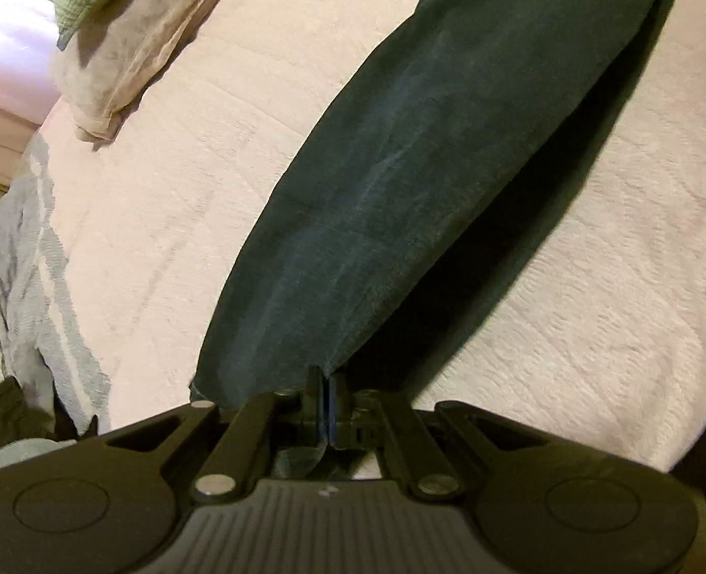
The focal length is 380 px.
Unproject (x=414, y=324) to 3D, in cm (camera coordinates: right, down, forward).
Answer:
(3.5, 2.2, 21.6)

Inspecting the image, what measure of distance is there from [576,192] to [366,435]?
188 mm

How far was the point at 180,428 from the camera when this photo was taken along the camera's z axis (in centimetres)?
7.8

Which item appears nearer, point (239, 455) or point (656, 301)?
point (239, 455)

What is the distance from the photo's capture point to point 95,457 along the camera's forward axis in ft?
0.19

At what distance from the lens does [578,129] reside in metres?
0.20

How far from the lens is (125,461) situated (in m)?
0.06

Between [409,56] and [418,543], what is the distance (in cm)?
27.8

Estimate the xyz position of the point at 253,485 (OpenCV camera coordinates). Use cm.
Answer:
(-1.8, 3.8, 6.3)

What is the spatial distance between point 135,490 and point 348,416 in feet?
0.22

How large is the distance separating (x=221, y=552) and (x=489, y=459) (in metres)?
0.05

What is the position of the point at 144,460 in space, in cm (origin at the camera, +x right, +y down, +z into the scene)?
(-4.1, 3.5, 6.1)

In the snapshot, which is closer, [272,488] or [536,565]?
[536,565]

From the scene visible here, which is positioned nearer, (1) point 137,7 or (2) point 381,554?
(2) point 381,554

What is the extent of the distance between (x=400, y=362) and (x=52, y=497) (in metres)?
0.19

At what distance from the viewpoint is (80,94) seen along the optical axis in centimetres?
51.0

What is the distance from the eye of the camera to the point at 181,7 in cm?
49.1

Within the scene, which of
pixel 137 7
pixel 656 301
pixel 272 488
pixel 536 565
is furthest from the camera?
pixel 137 7

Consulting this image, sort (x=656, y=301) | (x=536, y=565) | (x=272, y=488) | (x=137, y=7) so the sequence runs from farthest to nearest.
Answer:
1. (x=137, y=7)
2. (x=656, y=301)
3. (x=272, y=488)
4. (x=536, y=565)

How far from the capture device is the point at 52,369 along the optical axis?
0.53 meters

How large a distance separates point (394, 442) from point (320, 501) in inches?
0.98

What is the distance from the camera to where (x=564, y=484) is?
0.184 ft

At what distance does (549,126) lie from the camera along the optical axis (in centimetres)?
18.4
